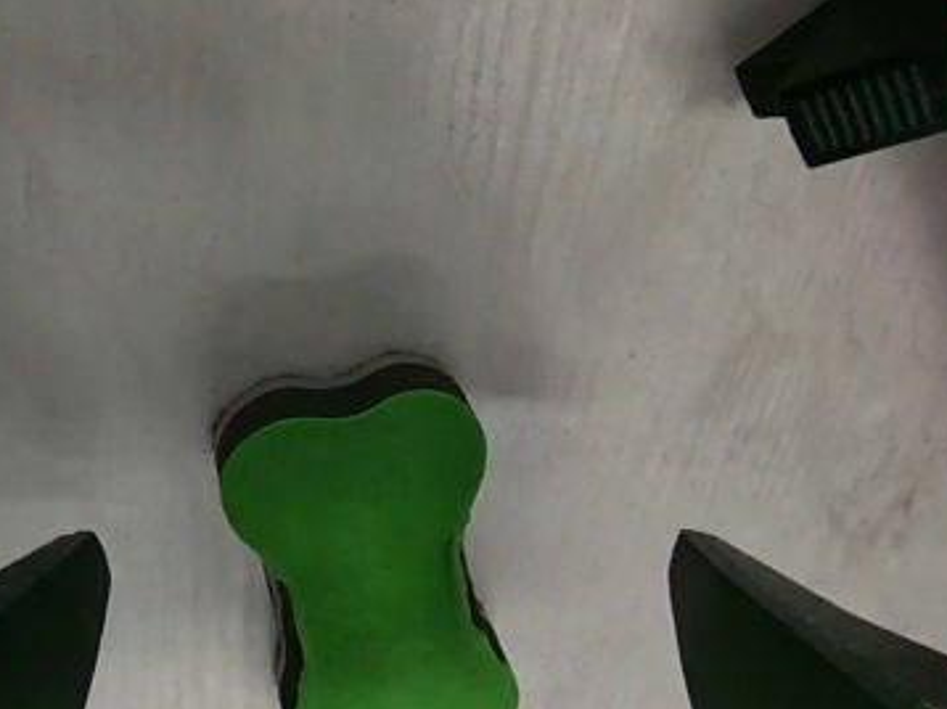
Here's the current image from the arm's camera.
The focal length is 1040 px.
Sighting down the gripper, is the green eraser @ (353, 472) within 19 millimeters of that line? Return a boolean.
True
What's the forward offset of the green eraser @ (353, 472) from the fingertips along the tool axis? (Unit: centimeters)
1.0 centimeters
